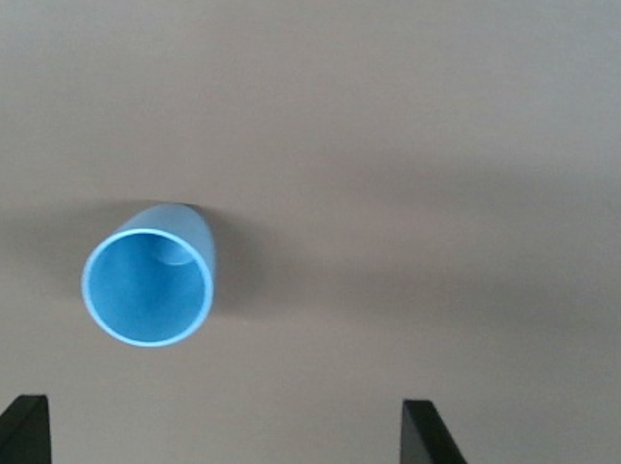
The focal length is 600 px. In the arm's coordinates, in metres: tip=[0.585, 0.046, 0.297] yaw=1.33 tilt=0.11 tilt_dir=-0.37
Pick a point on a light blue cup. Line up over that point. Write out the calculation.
Light blue cup: pixel (147, 283)
Spot straight below the gripper: (257, 184)
Offset right in the image ≈ -0.080 m
Offset up in the image ≈ -0.068 m
Image right, in the arm's axes = (cos(yaw), sin(yaw)) = (cos(1.33), sin(1.33)) = (0.238, 0.971)
Image up, in the arm's axes = (-sin(yaw), cos(yaw)) = (-0.971, 0.238)
Move = offset right × image right + offset up × image up = -0.080 × (0.238, 0.971) + (-0.068) × (-0.971, 0.238) = (0.047, -0.094) m
Target = tip + move = (0.585, 0.046) + (0.047, -0.094) = (0.632, -0.048) m
Length of the move = √(0.047² + (-0.094)²) = 0.105 m
Lined up to begin with (within 0.02 m)? 0.105 ≥ 0.02, so no
